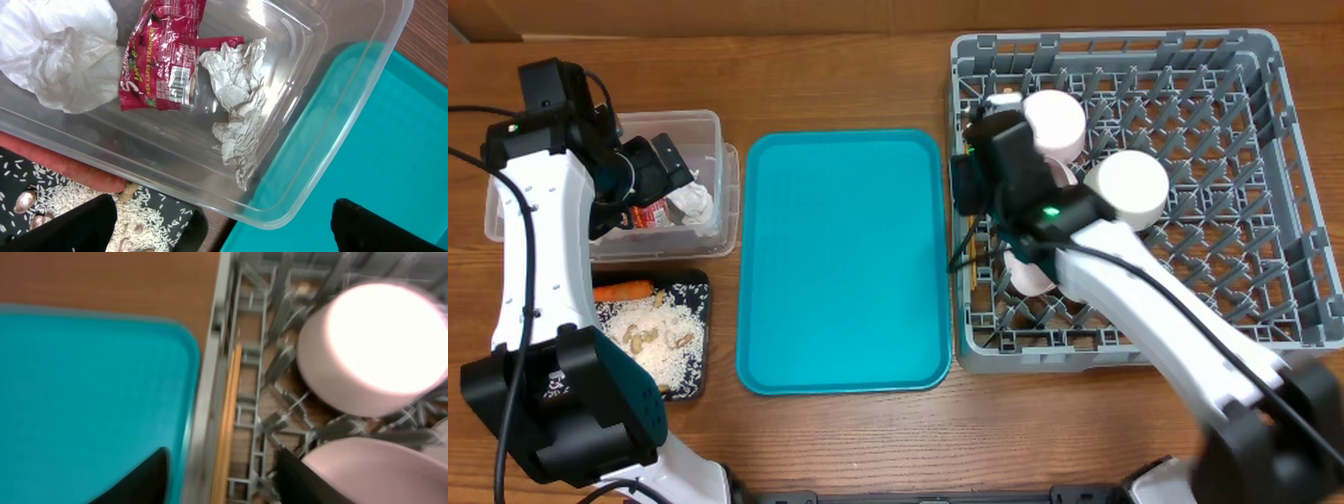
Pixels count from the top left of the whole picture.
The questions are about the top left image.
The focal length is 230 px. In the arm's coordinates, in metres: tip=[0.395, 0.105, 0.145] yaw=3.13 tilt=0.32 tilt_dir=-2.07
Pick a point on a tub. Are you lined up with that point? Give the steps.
Tub: pixel (307, 162)
Where the gripper would land: (201, 135)
Offset right in the image ≈ 0.069 m
Offset up in the image ≈ -0.001 m
Image right, in the arm's axes = (cos(yaw), sin(yaw)) = (cos(3.13), sin(3.13)) = (-1.000, 0.012)
Image up, in the arm's axes = (-sin(yaw), cos(yaw)) = (-0.012, -1.000)
Move = offset right × image right + offset up × image up = 0.069 × (-1.000, 0.012) + (-0.001) × (-0.012, -1.000) = (-0.069, 0.002) m
Target = tip + move = (0.395, 0.105) + (-0.069, 0.002) = (0.326, 0.107) m
Distance to move = √((-0.069)² + 0.002²) = 0.069 m
Lined up (within 0.02 m)? 0.069 ≥ 0.02, so no
